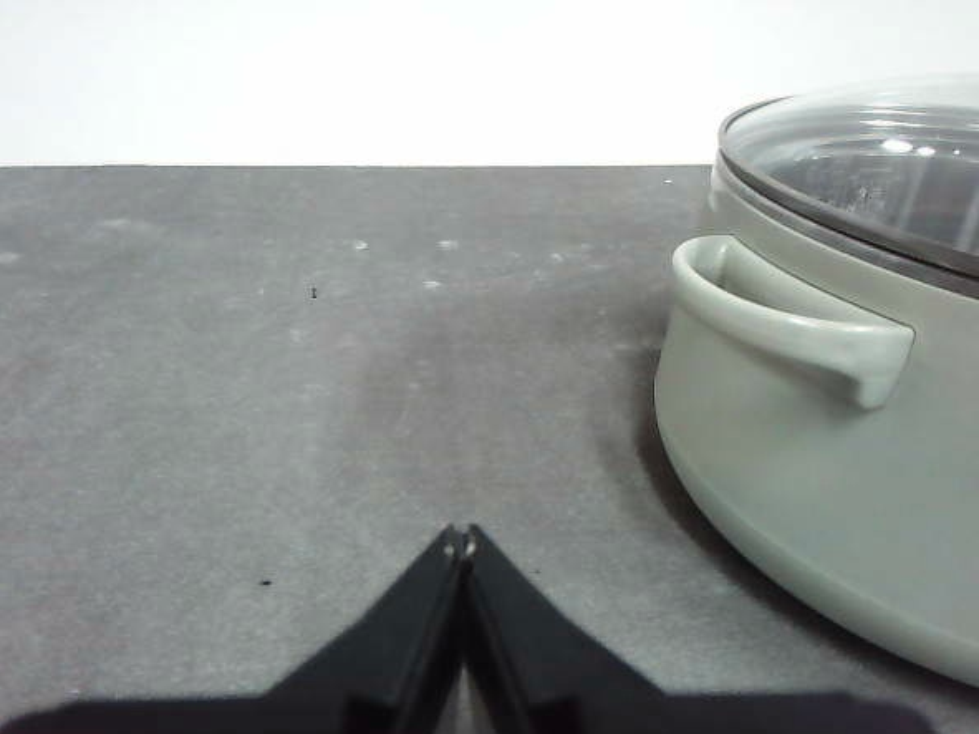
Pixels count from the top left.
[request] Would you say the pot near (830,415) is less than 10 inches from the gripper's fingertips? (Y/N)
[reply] Y
